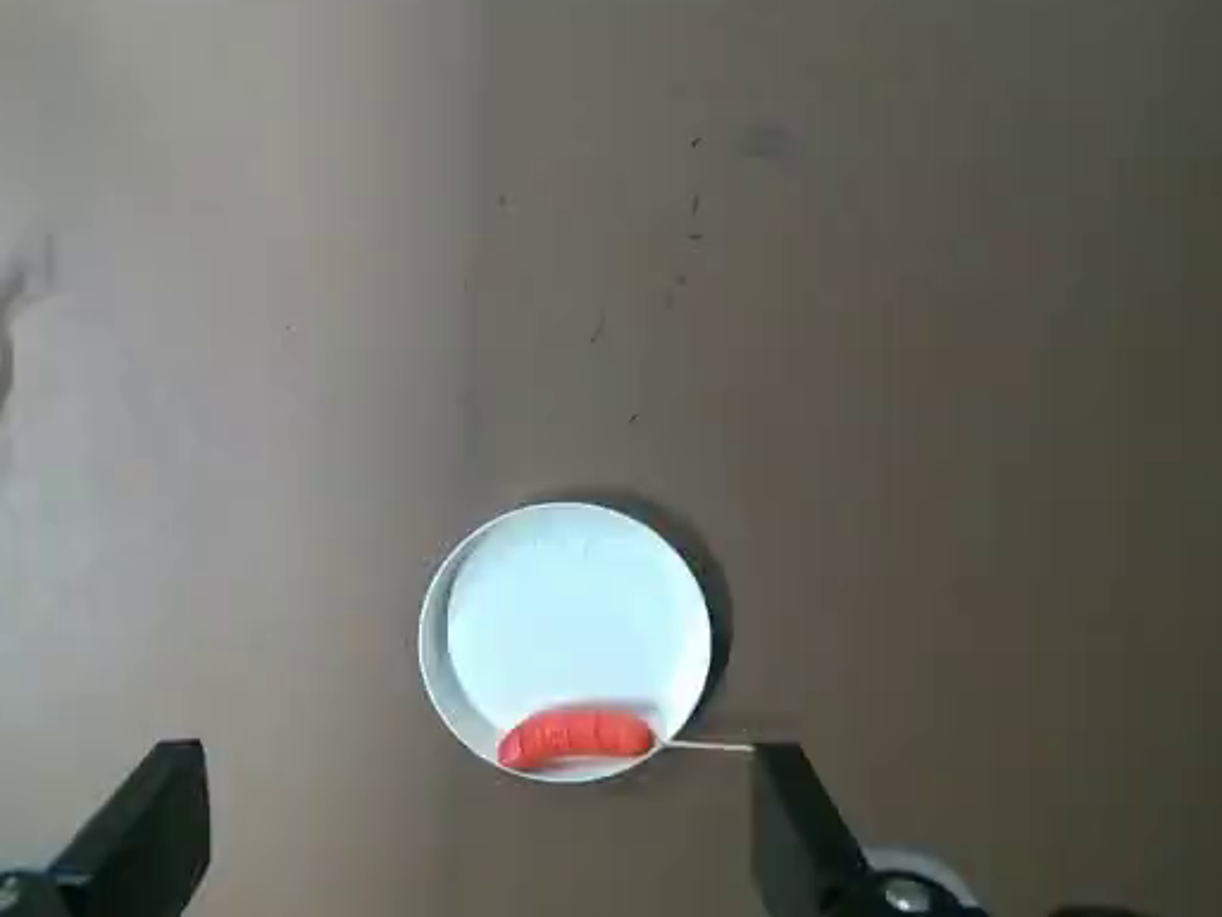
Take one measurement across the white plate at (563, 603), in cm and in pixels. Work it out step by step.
True size ≈ 18.3 cm
Edge pixels: (420, 646), (706, 610)
Size in pixels = sqrt((706 - 420)^2 + (646 - 610)^2) = 288 px
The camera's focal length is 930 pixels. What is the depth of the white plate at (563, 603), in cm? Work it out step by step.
Distance = focal length * true size / size in pixels = 930 * 18.3 / 288 = 59.1 cm
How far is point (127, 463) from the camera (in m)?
0.592
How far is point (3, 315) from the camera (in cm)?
58.3
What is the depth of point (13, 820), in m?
0.624
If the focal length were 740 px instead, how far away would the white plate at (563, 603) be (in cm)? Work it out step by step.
Distance = focal length * true size / size in pixels = 740 * 18.3 / 288 = 47.0 cm
